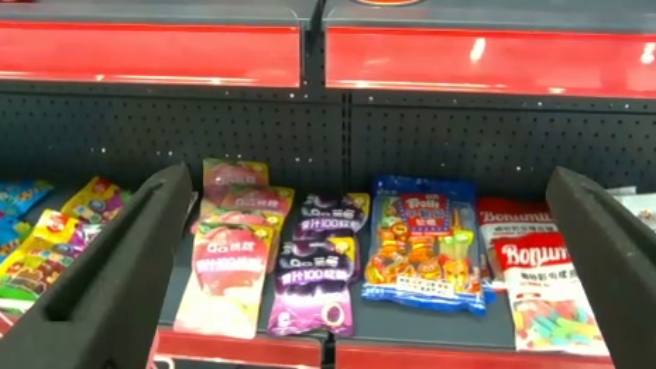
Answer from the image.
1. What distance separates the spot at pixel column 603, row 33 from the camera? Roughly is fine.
11 in
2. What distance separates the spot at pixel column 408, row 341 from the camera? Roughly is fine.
22 in
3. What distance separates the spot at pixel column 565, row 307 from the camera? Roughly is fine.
23 in
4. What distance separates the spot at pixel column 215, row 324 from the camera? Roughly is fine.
23 in
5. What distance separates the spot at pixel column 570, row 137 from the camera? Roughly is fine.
27 in
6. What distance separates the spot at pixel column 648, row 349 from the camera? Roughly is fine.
3 in
